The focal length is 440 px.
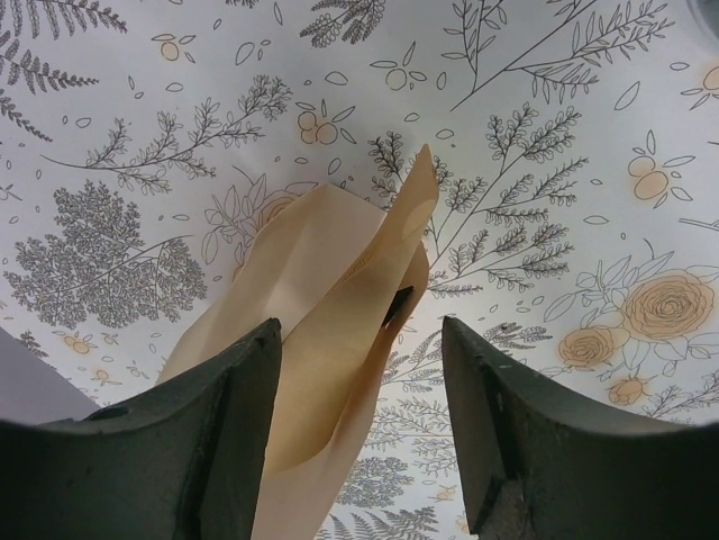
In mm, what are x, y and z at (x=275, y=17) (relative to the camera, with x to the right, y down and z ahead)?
(-35, -98, 168)

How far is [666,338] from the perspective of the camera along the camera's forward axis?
0.712 feet

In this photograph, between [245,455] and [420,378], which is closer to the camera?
[245,455]

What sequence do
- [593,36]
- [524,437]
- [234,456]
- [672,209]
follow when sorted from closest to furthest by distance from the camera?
1. [524,437]
2. [234,456]
3. [593,36]
4. [672,209]

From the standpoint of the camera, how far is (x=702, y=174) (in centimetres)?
17.5

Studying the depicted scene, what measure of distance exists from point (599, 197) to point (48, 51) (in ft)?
0.800

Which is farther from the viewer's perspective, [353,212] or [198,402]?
[353,212]

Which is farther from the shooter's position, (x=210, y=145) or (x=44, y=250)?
(x=44, y=250)

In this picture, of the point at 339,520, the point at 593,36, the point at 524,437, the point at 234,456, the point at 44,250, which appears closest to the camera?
the point at 524,437

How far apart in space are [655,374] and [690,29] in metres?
0.163

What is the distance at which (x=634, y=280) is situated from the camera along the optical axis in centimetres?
20.4

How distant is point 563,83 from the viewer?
0.166 metres

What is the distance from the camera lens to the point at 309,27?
6.63 inches

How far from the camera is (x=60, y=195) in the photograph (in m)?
0.224

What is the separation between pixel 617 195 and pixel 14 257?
1.041 ft

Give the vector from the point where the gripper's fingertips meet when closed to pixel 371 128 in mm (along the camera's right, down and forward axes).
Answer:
(4, -80, 36)

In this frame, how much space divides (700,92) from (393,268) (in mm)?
131

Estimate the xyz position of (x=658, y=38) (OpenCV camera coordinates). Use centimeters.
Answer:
(10.4, -8.2, 15.4)

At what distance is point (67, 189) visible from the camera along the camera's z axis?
222 mm

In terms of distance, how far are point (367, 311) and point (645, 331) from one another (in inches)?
6.01

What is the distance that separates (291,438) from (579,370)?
0.542ft

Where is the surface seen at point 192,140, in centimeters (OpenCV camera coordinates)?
(-7.9, -6.0, 19.9)

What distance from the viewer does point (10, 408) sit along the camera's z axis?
326 mm

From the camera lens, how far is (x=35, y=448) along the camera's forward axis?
43 mm

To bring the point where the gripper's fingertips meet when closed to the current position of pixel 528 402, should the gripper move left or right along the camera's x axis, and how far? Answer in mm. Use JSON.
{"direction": "right", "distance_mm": 31}

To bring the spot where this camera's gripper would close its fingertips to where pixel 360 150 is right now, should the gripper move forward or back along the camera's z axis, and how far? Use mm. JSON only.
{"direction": "forward", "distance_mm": 41}

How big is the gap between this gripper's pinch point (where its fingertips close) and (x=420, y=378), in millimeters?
118
